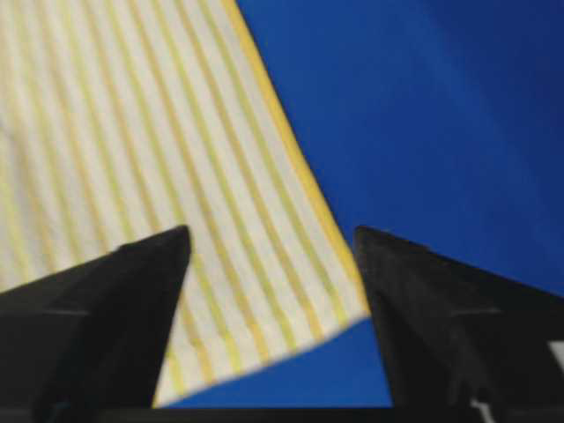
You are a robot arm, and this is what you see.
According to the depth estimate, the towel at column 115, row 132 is 12.0 inches from the camera.
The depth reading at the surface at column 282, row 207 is 11.4 inches.
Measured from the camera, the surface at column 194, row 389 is 10.2 inches away.
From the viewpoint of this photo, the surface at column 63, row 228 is 11.2 inches away.
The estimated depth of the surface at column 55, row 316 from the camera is 3.3 inches.
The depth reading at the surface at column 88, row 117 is 12.2 inches.
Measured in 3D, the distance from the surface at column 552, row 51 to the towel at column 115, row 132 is 9.9 inches.
